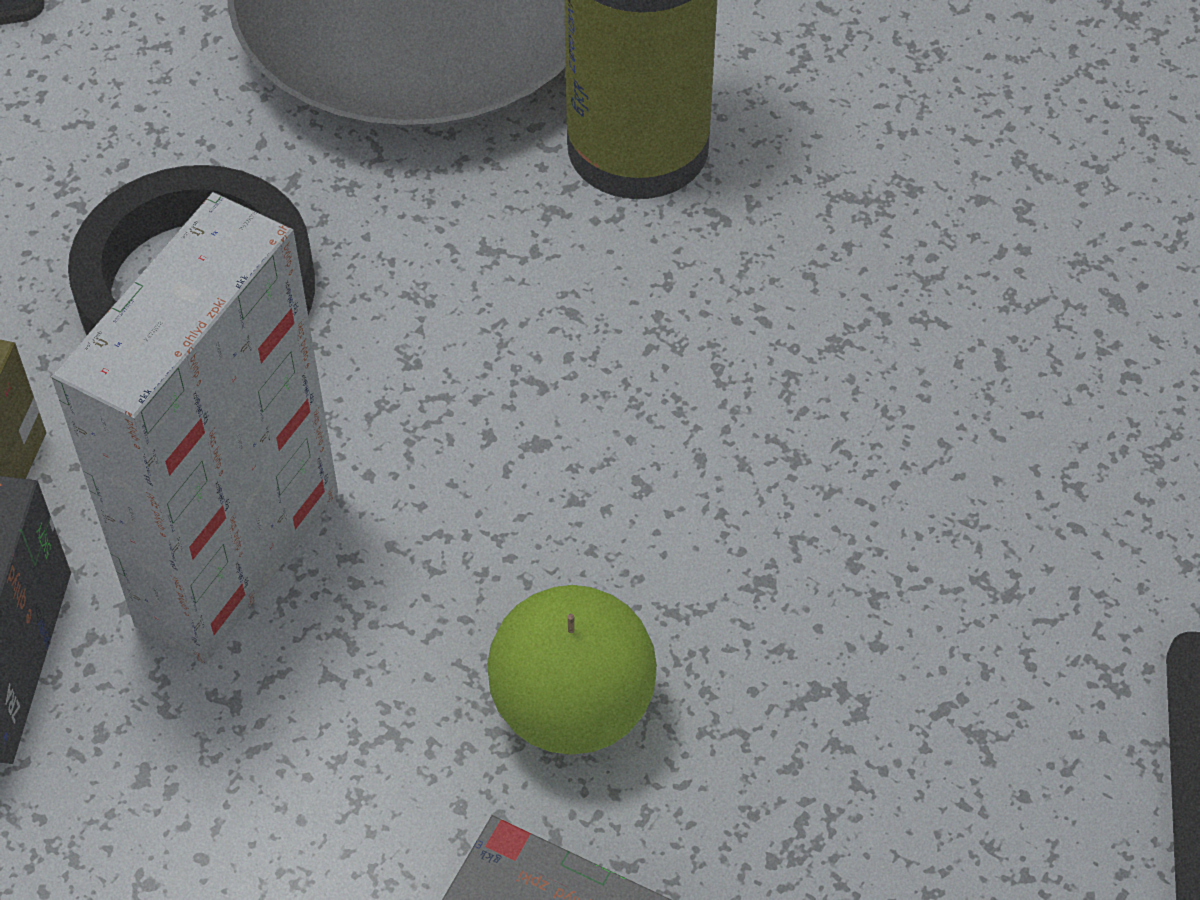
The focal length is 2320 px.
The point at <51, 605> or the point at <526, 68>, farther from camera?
The point at <526, 68>.
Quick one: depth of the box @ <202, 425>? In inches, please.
About 32.7 inches.
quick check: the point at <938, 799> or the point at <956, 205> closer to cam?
The point at <938, 799>.
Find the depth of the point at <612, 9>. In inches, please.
About 37.9 inches.
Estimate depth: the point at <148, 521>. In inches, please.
About 33.2 inches.
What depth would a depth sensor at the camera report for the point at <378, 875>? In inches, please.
About 34.4 inches.
